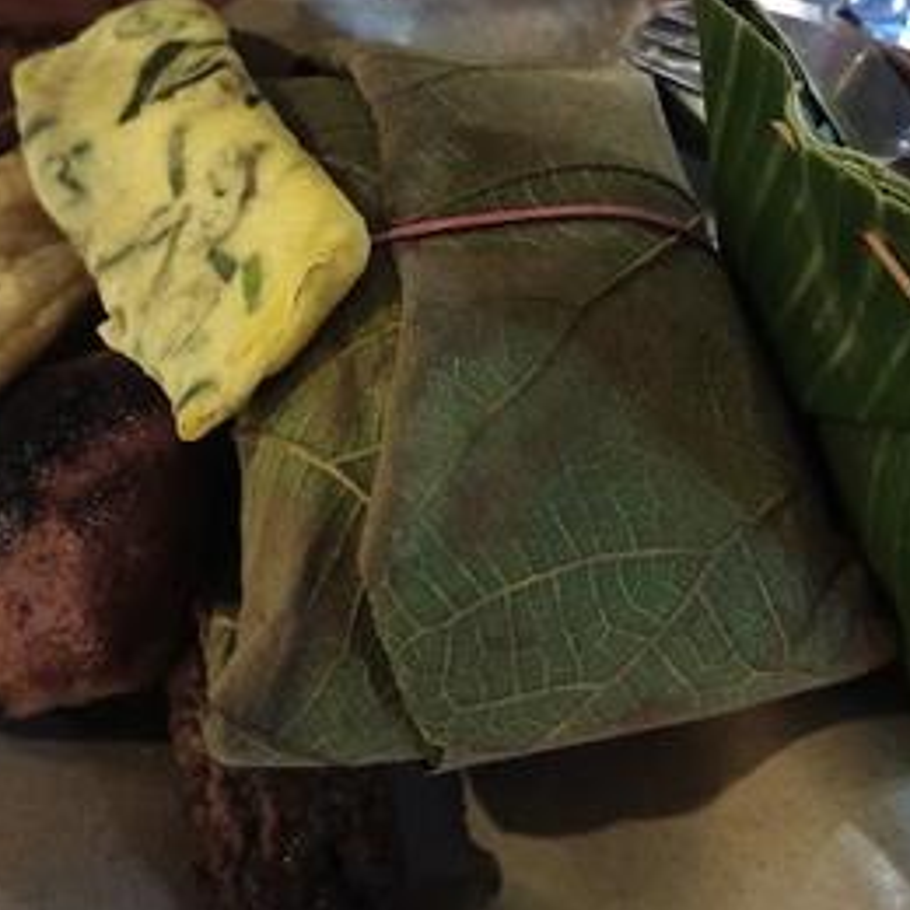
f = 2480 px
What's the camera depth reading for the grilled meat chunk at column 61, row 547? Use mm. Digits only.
443
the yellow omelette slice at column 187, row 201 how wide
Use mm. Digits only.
46
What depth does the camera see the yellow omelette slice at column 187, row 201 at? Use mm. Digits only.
465
